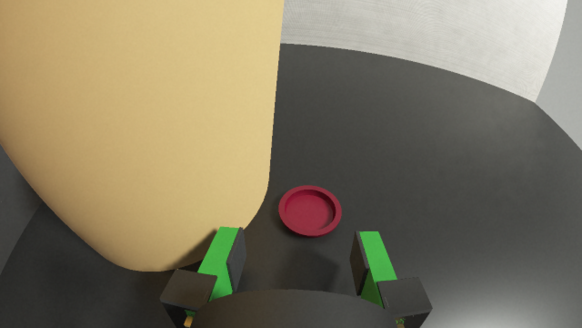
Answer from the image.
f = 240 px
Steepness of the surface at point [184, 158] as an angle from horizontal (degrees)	86
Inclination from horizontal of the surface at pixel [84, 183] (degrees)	86
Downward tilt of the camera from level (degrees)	42
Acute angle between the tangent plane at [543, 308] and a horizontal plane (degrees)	0
